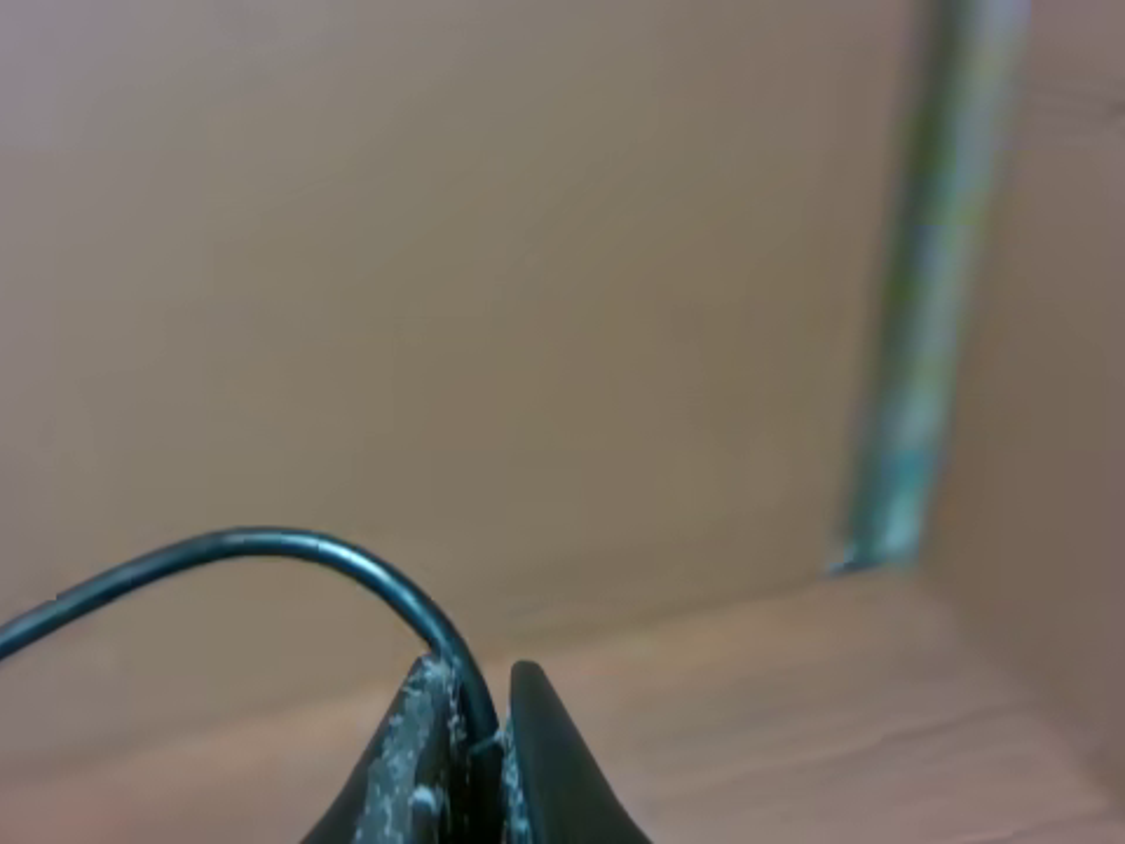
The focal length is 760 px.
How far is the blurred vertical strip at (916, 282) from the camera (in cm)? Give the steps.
Actual size ≈ 6.3 cm
Endpoints: (886, 277), (969, 292)
Size in the image = √((969 − 886)² + (292 − 277)²) = 84 px
Depth = focal length × actual size / size in the image = 760 × 6.3 / 84 = 57.0 cm
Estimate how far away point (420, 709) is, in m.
0.08
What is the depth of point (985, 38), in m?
0.49
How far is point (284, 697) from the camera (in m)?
0.70
